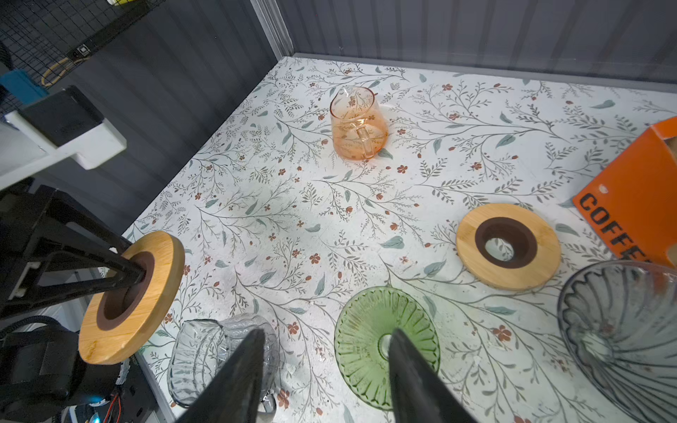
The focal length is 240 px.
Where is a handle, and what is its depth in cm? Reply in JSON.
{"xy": [363, 134], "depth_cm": 37.3}
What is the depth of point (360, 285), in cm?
33.1
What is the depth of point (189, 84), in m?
0.596
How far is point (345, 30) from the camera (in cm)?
59.6
